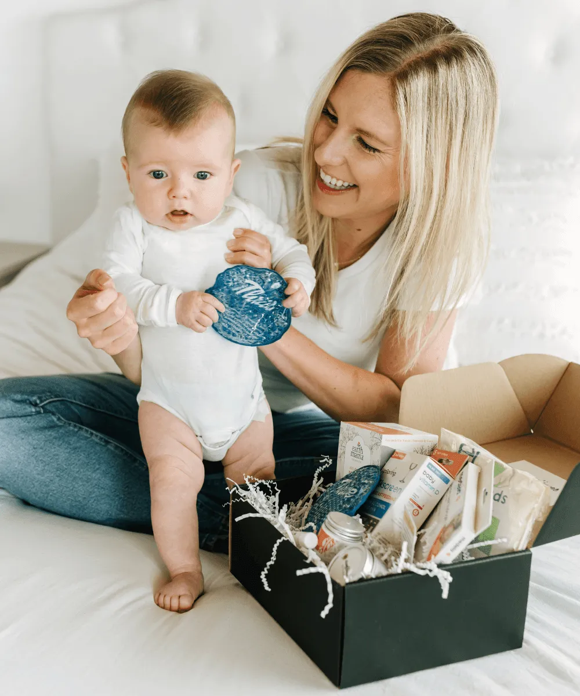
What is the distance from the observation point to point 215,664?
78cm

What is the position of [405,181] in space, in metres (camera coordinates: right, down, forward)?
(0.21, -0.30, 1.17)

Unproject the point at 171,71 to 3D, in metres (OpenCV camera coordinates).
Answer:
(-0.17, -0.39, 0.93)

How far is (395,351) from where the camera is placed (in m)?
1.31

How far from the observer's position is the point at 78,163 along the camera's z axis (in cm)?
196

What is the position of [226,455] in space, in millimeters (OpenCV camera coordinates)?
(-103, 174, 1061)

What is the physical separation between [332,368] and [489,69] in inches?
23.6

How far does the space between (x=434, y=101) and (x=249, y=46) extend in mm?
837

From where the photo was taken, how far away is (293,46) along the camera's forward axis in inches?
68.6

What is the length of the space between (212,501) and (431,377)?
44 cm

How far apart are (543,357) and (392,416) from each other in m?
0.33

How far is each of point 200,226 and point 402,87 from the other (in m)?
0.42

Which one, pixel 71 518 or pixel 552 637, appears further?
pixel 71 518

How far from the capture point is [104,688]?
2.41ft

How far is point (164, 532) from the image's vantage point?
0.94 meters

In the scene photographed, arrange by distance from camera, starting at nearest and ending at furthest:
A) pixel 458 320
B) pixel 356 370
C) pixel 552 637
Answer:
pixel 552 637 → pixel 356 370 → pixel 458 320

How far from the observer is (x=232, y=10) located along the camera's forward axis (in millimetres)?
1748

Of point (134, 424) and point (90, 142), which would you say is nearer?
point (134, 424)

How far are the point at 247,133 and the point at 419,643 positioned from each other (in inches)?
57.5

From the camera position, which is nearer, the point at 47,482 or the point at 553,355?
the point at 47,482

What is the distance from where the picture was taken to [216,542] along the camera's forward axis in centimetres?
112

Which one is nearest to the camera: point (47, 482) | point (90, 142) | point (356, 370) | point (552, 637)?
point (552, 637)

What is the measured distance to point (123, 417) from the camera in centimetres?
123
